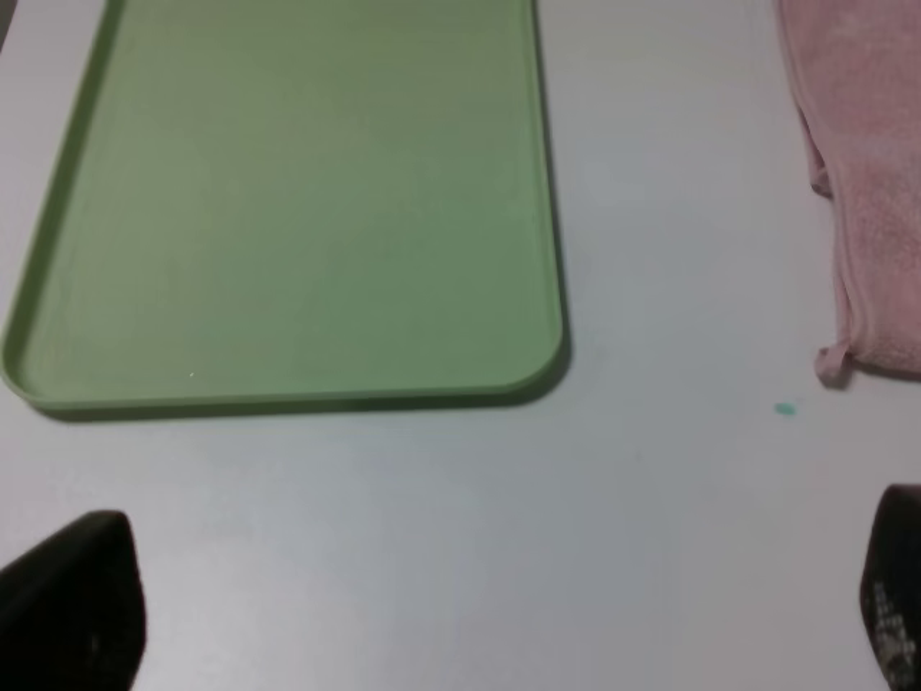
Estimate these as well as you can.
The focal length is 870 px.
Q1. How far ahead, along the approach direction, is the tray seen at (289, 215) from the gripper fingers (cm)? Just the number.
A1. 33.5

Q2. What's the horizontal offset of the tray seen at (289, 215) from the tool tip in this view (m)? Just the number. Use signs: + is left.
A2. 0.092

